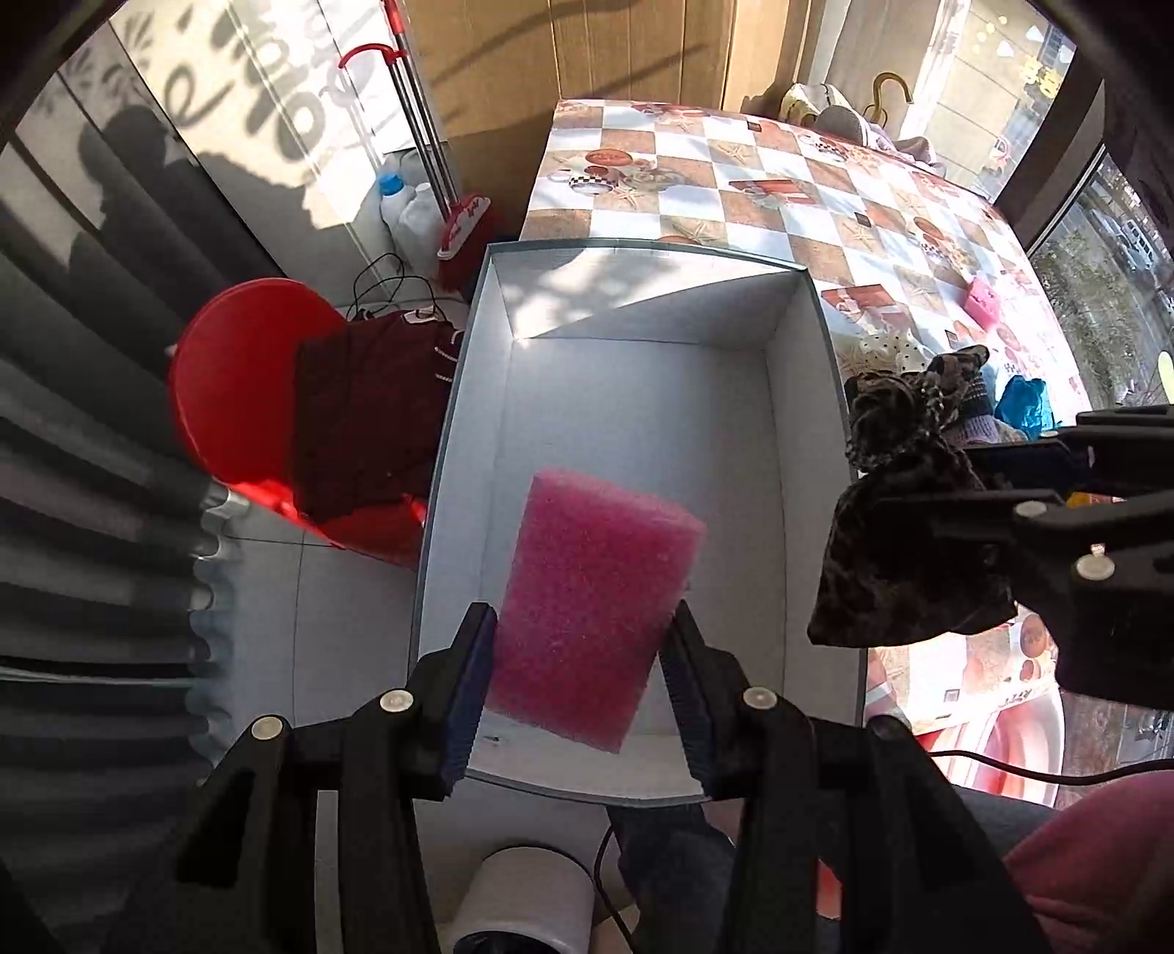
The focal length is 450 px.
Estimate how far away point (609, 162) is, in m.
0.40
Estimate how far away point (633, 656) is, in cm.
10.7
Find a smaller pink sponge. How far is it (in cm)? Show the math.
Position in the image: (605, 558)
Edges: (507, 582), (663, 635)
Apparent span = sqrt((663 - 507)^2 + (635 - 582)^2) = 165 px
True span ≈ 4.1 cm
Depth = focal length * true span / apparent span = 450 * 4.1 / 165 = 11.2 cm
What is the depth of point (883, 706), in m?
0.24
